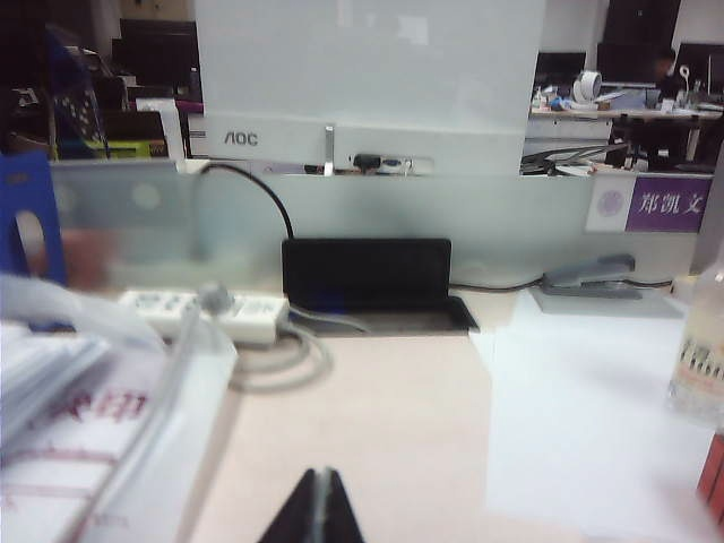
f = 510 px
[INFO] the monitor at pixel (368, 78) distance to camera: 812 millimetres
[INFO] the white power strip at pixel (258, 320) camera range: 553 millimetres
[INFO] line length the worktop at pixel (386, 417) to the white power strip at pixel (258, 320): 179 millimetres
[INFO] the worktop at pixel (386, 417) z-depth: 468 millimetres
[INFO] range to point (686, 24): 5477 millimetres
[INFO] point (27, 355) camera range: 401 millimetres
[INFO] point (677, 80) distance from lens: 4945 millimetres
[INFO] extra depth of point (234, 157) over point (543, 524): 541 millimetres
